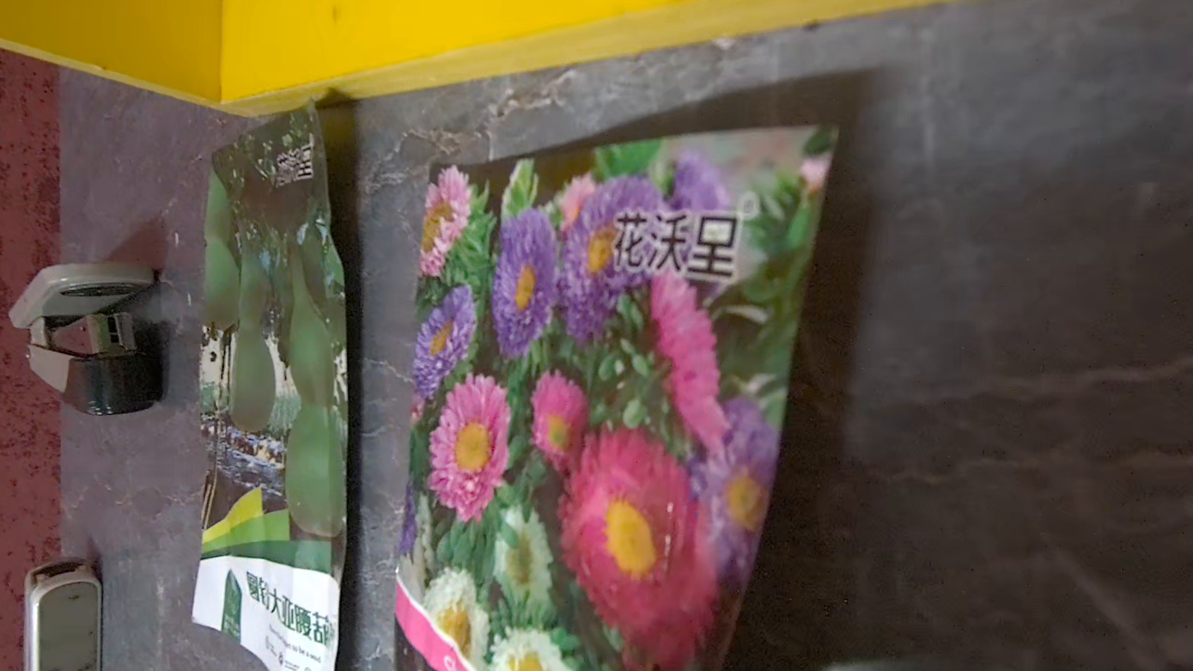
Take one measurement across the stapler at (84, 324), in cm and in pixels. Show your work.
Physical size ≈ 6.2 cm
Endpoints: (80, 264), (90, 413)
Apparent size = √((90 − 80)² + (413 − 264)²) = 149 px
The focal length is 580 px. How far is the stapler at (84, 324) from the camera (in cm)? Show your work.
Distance from the camera = focal length × physical size / apparent size = 580 × 6.2 / 149 = 24.1 cm
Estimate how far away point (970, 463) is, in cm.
7.9
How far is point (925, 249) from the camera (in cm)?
8.1
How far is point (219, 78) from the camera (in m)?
0.20
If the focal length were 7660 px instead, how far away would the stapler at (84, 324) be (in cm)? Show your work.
Distance from the camera = focal length × physical size / apparent size = 7660 × 6.2 / 149 = 318.7 cm
